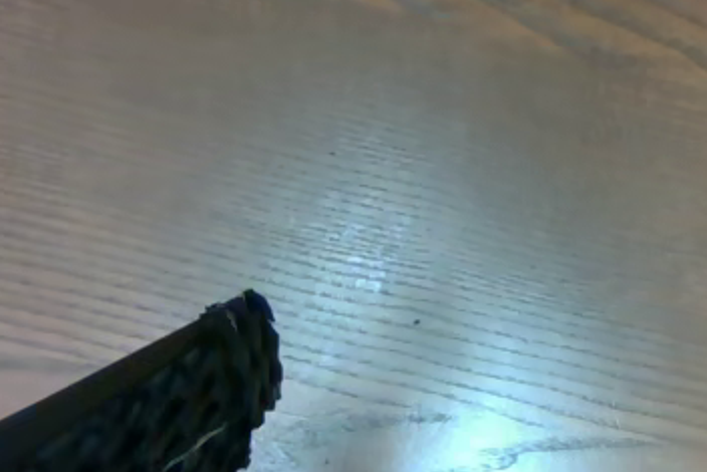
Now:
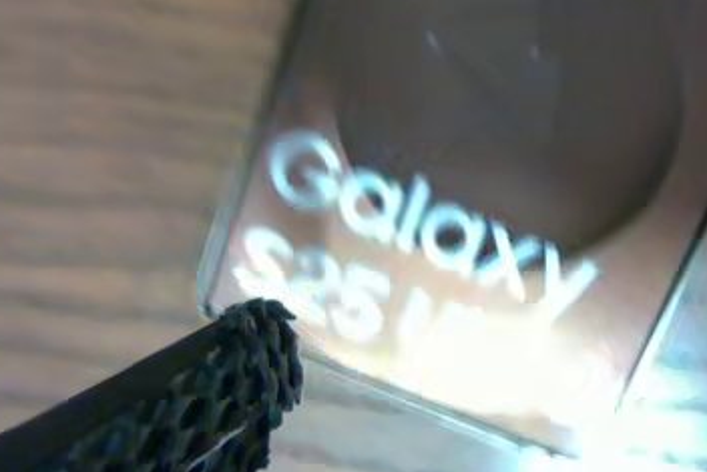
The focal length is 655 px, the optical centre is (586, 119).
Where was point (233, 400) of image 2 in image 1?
on the gripper
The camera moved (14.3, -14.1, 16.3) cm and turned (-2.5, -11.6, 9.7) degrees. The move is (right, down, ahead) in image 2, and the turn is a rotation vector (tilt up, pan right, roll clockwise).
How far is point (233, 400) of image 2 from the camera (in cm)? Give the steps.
Same point in image 1: it moves with the camera, so can't triangulate
Estimated depth ≈ 8.8 cm
